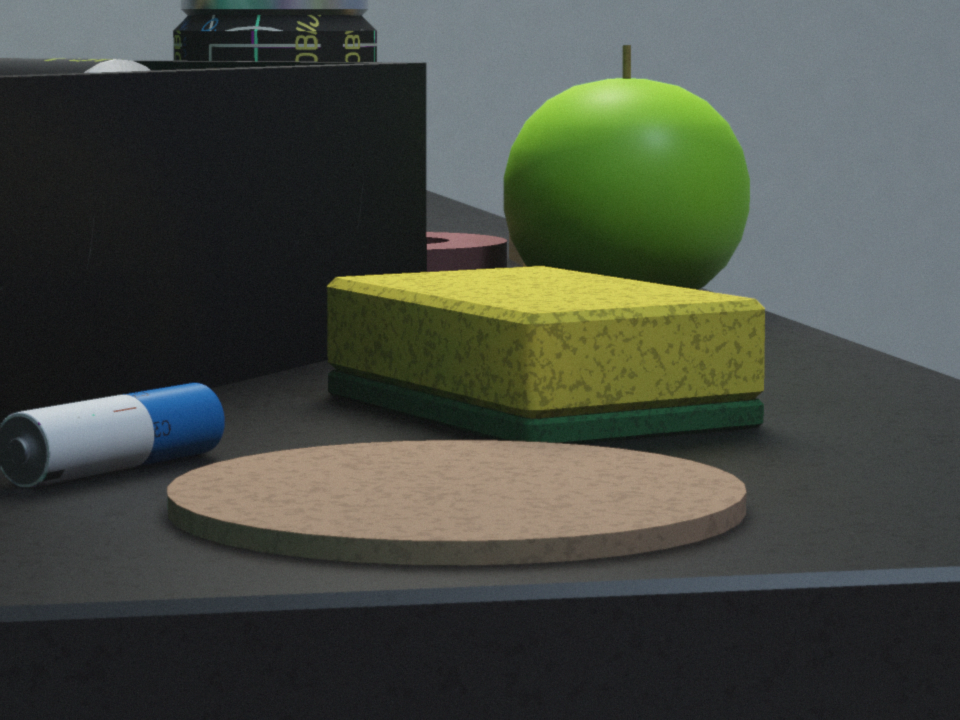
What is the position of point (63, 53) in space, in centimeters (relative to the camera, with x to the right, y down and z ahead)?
(-51.2, -37.7, 331.2)

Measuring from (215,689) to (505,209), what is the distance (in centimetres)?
41.3

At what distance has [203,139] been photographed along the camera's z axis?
0.629 meters

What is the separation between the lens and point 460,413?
571mm

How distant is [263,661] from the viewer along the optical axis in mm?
409

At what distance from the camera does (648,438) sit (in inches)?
22.14

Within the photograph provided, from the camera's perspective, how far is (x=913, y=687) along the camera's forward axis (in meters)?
0.430

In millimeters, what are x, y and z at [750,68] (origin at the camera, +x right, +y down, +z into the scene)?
(389, -419, 3872)

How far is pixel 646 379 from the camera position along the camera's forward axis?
0.560 m

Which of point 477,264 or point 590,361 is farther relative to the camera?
point 477,264

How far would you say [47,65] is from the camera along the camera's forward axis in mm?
654

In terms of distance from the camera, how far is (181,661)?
40.7 cm

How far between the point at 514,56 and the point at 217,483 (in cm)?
320.5

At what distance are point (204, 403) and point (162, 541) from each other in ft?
0.280

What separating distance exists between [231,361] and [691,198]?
0.614ft

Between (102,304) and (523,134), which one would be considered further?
(523,134)

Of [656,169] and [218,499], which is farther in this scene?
[656,169]
